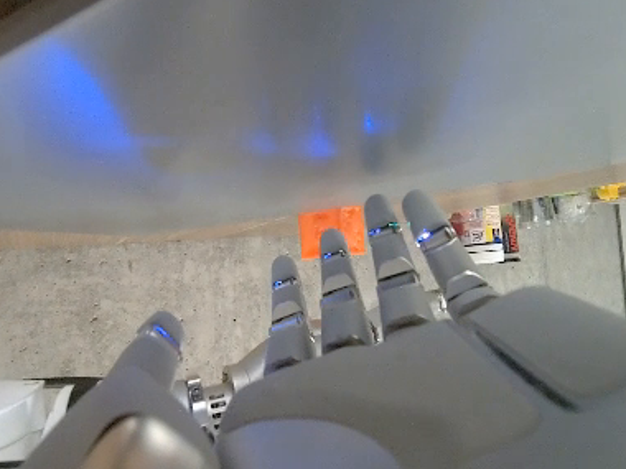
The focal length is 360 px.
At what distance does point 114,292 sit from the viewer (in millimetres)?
581

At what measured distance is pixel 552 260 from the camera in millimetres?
1530

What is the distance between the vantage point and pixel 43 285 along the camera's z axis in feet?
1.710

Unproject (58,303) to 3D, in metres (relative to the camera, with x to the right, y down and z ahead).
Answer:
(-0.409, 0.102, 0.530)

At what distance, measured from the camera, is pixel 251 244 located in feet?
2.483

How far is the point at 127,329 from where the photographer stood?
1.917ft

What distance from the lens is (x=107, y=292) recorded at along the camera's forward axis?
1.883 ft

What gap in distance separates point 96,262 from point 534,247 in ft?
4.770

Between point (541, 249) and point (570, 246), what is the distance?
24.1 centimetres

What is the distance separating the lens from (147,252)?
0.618 meters

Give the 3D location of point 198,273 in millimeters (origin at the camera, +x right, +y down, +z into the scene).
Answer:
(-221, 70, 672)

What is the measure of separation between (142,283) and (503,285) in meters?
1.160

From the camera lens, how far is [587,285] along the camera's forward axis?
169.7cm

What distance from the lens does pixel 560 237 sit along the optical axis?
158.2cm

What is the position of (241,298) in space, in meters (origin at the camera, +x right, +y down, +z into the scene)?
(-0.148, 0.120, 0.721)
